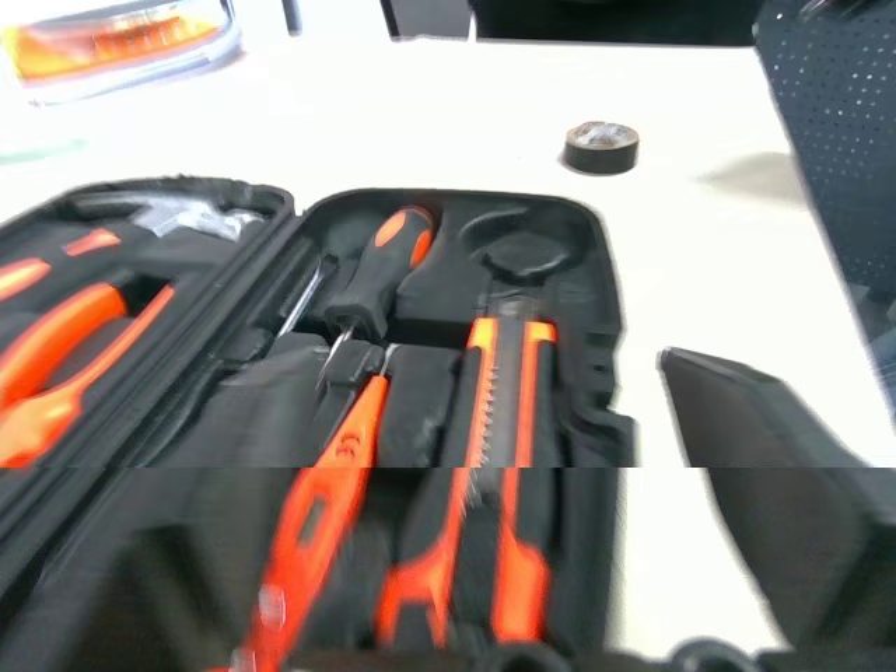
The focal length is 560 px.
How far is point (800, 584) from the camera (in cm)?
6.8
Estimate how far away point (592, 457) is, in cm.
14.9
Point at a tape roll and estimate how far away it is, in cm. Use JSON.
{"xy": [602, 147], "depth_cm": 33.7}
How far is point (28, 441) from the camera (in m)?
0.153
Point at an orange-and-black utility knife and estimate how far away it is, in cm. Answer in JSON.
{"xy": [468, 580], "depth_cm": 12.6}
